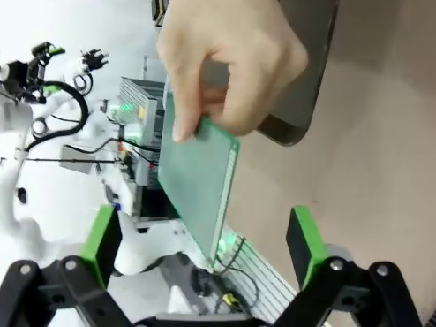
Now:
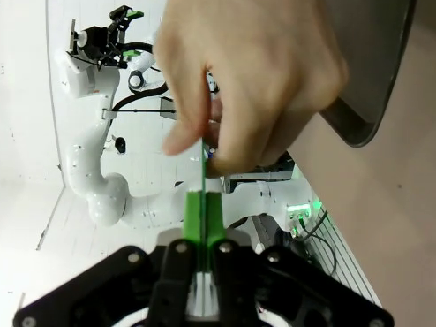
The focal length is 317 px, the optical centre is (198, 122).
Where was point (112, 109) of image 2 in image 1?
[25, 149]
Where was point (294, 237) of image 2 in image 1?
[211, 273]
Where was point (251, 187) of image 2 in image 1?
[165, 227]
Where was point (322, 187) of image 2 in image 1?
[238, 217]
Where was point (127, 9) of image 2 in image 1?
[49, 45]
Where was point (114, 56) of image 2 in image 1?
[33, 91]
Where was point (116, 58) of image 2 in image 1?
[36, 94]
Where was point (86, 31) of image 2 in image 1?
[8, 65]
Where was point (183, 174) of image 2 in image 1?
[85, 226]
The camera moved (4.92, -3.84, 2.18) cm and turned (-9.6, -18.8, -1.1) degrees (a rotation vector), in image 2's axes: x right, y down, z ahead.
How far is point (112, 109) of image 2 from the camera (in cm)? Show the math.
In image 1: (25, 149)
Lens distortion: too large to triangulate
Depth by eye ~ 94.3 cm
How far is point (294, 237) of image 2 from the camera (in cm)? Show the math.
In image 1: (211, 273)
Lens distortion: too large to triangulate
Depth by eye ~ 97.1 cm
